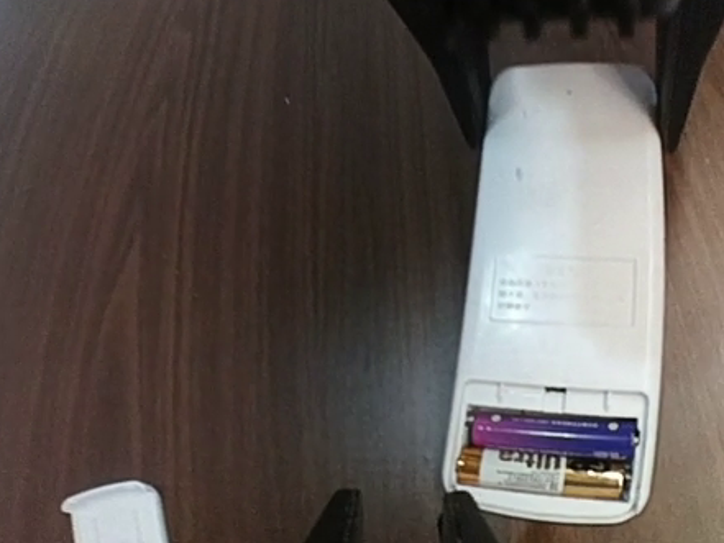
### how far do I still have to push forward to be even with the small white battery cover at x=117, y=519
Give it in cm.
Around 4.5 centimetres to go.

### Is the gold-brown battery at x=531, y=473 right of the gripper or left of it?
Hmm, right.

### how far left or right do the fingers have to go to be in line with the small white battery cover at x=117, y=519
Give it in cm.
Estimate: 10.6 centimetres to the left.

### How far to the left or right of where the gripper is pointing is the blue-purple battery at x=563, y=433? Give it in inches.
My estimate is 1.6 inches to the right.

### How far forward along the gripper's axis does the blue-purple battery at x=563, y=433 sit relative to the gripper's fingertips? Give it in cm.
Looks like 3.3 centimetres.

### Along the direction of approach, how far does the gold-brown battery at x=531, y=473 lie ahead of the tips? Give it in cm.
Close to 2.9 centimetres.

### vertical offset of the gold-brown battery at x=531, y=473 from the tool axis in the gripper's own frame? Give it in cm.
It's 2.3 centimetres down.

